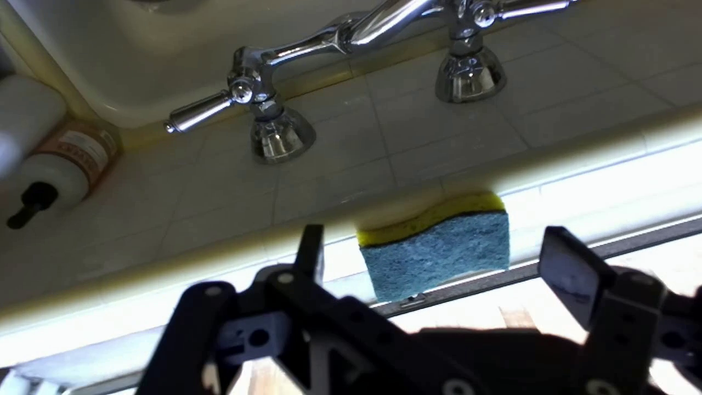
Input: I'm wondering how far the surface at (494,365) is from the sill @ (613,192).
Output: 0.296 meters.
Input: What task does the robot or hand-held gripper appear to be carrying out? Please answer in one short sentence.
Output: The gripper appears to be reaching for a sponge near a sink.
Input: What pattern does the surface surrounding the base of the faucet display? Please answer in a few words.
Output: A grid of square tiles
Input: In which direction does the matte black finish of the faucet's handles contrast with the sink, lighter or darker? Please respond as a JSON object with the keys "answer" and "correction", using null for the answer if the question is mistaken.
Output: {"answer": null, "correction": "The faucet's handles are not matte black; they have a shiny, silver-coloured chrome finish."}
